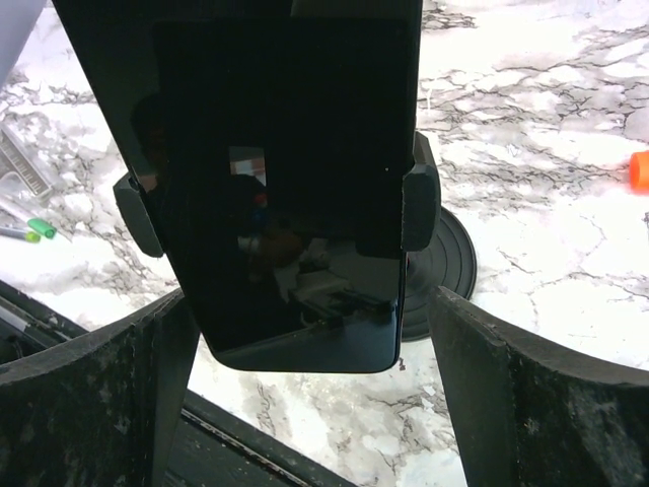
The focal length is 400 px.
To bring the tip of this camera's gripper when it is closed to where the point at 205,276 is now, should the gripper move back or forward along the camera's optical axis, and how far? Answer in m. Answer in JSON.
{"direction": "back", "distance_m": 0.028}

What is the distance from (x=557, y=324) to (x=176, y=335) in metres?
0.252

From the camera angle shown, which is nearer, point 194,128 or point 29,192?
point 194,128

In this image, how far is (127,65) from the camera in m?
0.080

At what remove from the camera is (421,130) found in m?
0.328

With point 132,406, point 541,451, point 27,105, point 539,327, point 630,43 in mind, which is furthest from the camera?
point 27,105

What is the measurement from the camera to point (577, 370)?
0.234 ft

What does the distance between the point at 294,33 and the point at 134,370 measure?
0.086m

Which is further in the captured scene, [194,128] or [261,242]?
[261,242]

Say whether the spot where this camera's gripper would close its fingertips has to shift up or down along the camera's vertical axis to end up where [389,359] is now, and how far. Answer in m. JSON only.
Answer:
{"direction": "down", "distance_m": 0.022}

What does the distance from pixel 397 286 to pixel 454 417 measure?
4.4 cm

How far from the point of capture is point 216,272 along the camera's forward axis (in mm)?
119

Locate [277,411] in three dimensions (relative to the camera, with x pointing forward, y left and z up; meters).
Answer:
(0.315, 0.040, -0.131)

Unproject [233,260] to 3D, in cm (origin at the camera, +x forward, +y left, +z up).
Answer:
(11.6, 2.7, -0.4)

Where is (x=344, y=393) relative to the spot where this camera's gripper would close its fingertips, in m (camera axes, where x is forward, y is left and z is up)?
(0.153, -0.018, -0.092)

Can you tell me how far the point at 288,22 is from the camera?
7.4 centimetres

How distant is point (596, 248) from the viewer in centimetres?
27.3

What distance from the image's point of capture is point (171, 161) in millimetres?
95

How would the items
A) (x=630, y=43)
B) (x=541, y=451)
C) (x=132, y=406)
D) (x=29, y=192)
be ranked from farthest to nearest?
(x=29, y=192) > (x=630, y=43) > (x=132, y=406) > (x=541, y=451)

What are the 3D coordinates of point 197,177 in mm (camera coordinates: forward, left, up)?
(98, 32, 17)

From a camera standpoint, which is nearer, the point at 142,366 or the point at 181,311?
the point at 142,366

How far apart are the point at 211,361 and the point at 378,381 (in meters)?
0.145

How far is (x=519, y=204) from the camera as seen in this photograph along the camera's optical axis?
0.963 ft

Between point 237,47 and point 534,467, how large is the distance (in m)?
0.098

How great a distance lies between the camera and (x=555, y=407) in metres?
0.067

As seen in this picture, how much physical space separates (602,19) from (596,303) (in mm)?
220

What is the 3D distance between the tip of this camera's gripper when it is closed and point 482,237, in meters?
0.193
